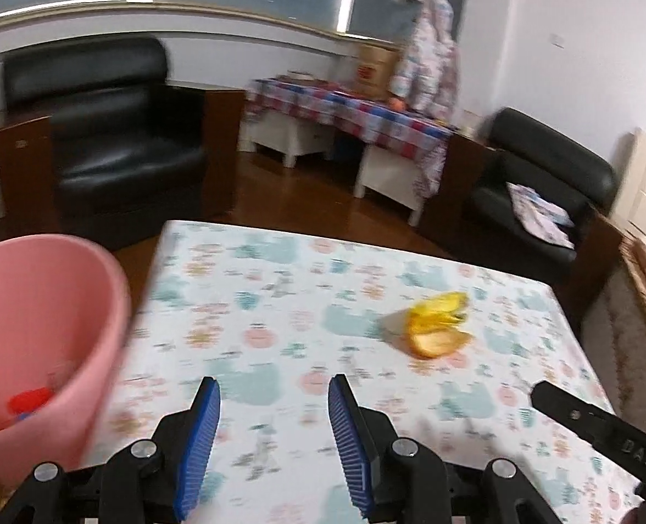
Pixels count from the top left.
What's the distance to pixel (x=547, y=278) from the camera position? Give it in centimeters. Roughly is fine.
119cm
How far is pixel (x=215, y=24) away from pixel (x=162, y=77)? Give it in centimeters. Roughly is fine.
53cm
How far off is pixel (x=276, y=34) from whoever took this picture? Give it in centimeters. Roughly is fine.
186cm
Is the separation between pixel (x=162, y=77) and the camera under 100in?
Yes
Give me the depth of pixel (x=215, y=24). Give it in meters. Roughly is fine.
1.51m
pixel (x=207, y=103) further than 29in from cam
Yes
